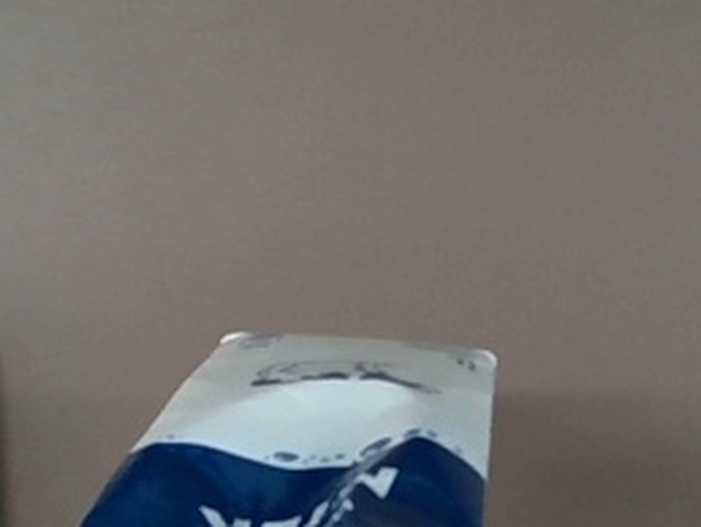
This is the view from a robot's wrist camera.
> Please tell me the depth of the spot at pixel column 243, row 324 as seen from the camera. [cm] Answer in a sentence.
The distance between the lens and the spot at pixel column 243, row 324 is 51 cm.
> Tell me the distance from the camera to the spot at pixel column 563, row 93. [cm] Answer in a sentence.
The image puts the spot at pixel column 563, row 93 at a depth of 51 cm.
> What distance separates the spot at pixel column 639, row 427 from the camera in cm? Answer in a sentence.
Looking through the camera, the spot at pixel column 639, row 427 is about 51 cm away.
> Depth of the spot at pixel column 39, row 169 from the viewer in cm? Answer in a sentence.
The camera is separated from the spot at pixel column 39, row 169 by 51 cm.
